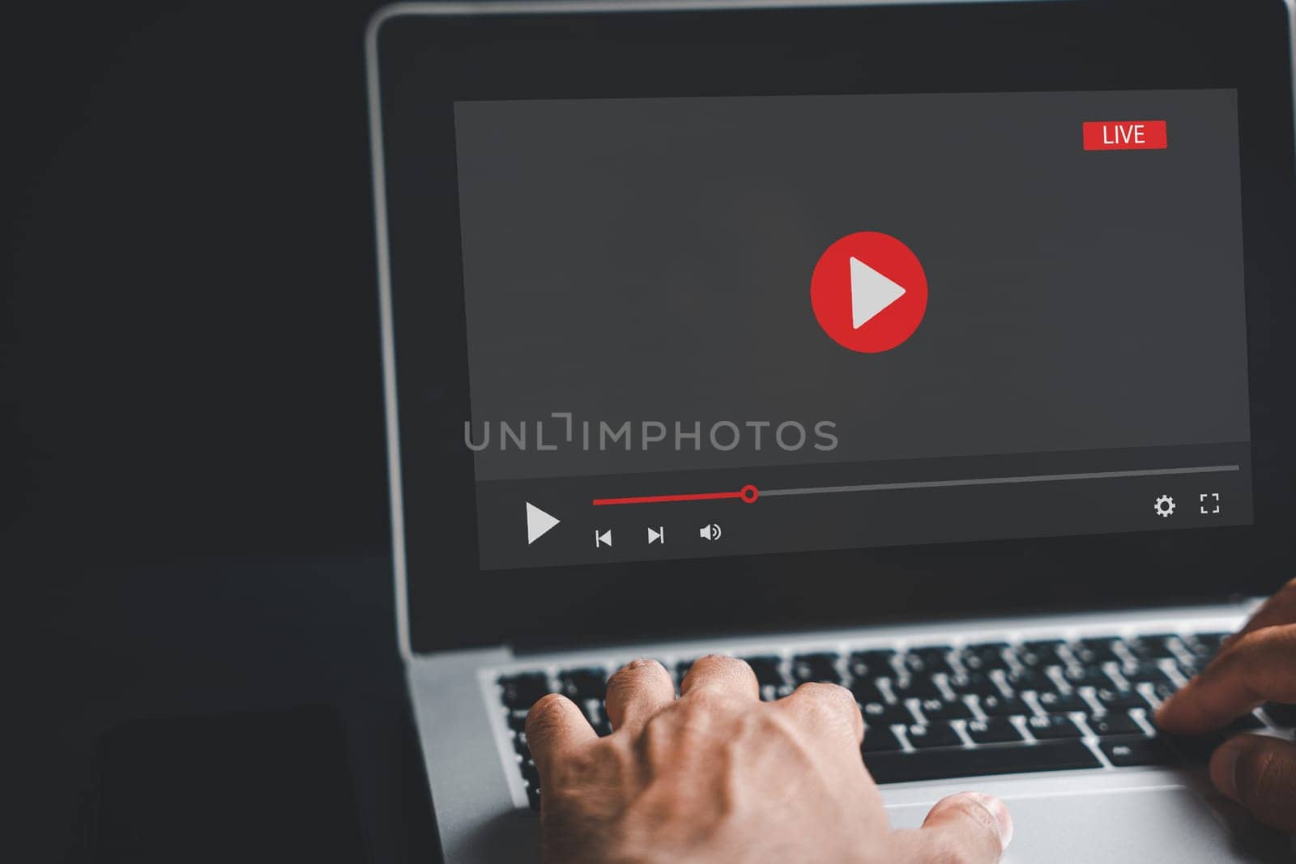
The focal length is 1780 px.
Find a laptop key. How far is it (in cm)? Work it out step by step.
Location: (982, 762)
Opposite edges: (867, 767), (1095, 757)
Apparent size = √((1095 - 867)² + (767 - 757)²) = 228 px
Physical size ≈ 7.3 cm
Distance from the camera = focal length × physical size / apparent size = 1780 × 7.3 / 228 = 57.0 cm
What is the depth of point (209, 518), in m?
0.758
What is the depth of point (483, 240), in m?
0.632
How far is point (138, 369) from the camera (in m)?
0.741
